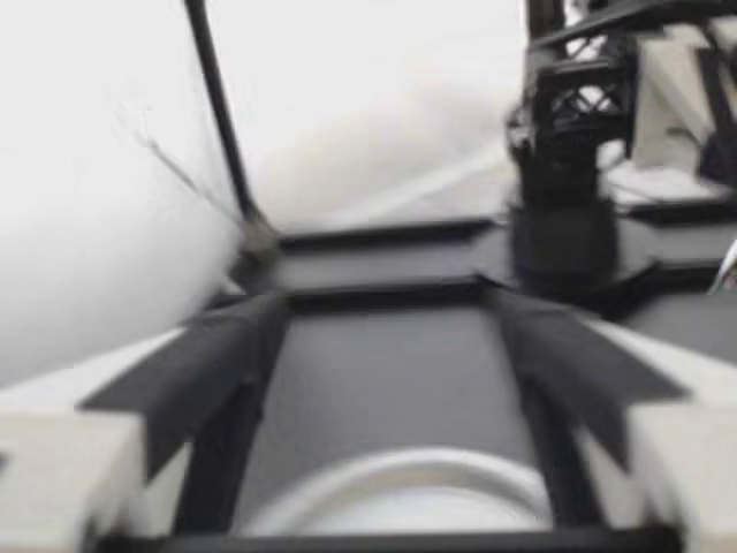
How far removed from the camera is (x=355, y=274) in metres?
0.873

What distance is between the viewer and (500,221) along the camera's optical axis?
2.969 ft

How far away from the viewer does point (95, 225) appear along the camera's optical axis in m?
0.693

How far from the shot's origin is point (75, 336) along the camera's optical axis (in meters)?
0.658

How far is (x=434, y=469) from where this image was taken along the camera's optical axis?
55.3 centimetres

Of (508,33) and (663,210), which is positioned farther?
(508,33)

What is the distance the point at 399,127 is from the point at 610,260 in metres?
0.449

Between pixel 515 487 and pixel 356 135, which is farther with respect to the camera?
pixel 356 135

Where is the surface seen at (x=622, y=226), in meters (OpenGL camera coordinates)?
(0.253, 0.051, -0.807)

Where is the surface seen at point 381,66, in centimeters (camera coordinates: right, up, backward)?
(-1.4, 29.3, -104.4)

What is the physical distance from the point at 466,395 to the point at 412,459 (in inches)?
3.68

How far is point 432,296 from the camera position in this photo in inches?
31.16

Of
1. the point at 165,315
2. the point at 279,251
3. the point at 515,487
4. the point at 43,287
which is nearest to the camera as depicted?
the point at 515,487

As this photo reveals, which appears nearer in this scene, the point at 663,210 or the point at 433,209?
the point at 663,210

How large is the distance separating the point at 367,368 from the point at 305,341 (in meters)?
0.093

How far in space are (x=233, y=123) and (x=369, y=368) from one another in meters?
0.404

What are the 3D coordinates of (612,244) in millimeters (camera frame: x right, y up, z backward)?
(220, 28, -732)

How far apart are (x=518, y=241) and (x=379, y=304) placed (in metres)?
0.164

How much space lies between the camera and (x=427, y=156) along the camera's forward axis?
1.099 meters

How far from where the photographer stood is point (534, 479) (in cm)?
52.0

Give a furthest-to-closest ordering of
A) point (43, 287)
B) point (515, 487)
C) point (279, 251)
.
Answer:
point (279, 251) → point (43, 287) → point (515, 487)

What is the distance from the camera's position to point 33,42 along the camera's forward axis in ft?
2.051

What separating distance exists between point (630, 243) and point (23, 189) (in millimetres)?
580
